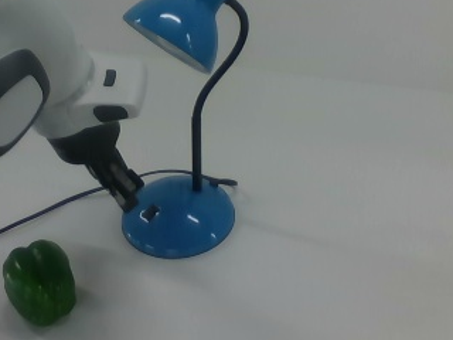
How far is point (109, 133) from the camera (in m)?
0.88
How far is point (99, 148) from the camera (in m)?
0.87
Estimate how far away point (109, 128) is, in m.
0.87
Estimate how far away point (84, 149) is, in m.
0.87
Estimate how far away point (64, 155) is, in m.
0.88
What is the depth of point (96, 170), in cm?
91.1
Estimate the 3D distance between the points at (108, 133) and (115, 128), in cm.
1.5
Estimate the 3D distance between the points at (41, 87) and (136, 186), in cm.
19.0
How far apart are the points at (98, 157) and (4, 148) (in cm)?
15.5
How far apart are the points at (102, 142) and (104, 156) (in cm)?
1.8
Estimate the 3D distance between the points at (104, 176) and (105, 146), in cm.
6.1
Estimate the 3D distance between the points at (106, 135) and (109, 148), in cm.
1.7
